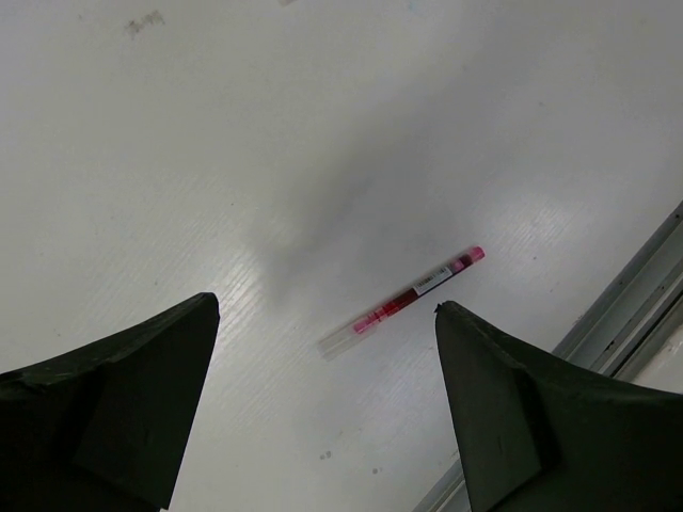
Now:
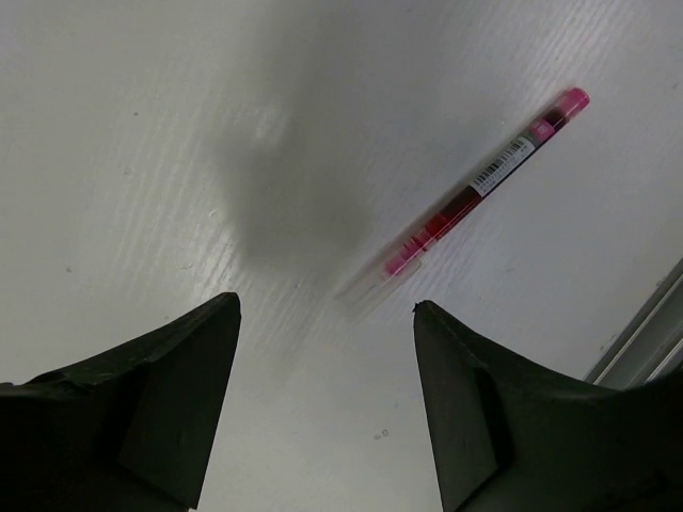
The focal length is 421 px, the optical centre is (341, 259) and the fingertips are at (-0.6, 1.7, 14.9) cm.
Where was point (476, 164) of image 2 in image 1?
[418, 276]
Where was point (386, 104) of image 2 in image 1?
[372, 231]
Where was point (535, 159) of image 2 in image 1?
[453, 280]
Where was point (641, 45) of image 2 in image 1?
[515, 232]
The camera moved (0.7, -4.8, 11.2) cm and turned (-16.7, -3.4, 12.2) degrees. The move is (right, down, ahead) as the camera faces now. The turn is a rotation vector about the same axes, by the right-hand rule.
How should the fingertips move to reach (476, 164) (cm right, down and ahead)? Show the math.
In image 1: (418, 276)
Lens distortion: small
Without the rotation = (418, 276) rotated by (16.7, 3.4, -12.2) degrees = (436, 131)
Shift in x = 436 - 476 = -40 px
Pixels from centre = 436 - 341 = 95 px
Depth = (focal length * move right - pixels from centre * move ahead) / shift = (421 * 0.7 - 95 * 11.2) / (-40) = (294.7 - 1064) / (-40) = -769.3 / (-40) = 19.2 cm
Right of the camera = (x - centre x) * depth / focal length = (476 - 341) * 19.2 / 421 = 6.2 cm
Down from the camera = (y - centre y) * depth / focal length = (164 - 259) * 19.2 / 421 = -4.3 cm
Offset = (right, down, depth) - fingertips = (6.2, -4.3, 19.2) - (-0.6, 1.7, 14.9) = (6.8, -6.0, 4.3) cm
Between the fingers? no
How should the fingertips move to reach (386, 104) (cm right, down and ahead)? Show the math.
In image 1: (372, 231)
Lens distortion: small, but the shift is too small to rely on once the turn is undone
Depth by eye: about 17.4 cm
Right of the camera = (x - centre x) * depth / focal length = (386 - 341) * 17.4 / 421 = 1.9 cm
Down from the camera = (y - centre y) * depth / focal length = (104 - 259) * 17.4 / 421 = -6.4 cm
Offset = (right, down, depth) - fingertips = (1.9, -6.4, 17.4) - (-0.6, 1.7, 14.9) = (2.5, -8.1, 2.5) cm
Between the fingers? no
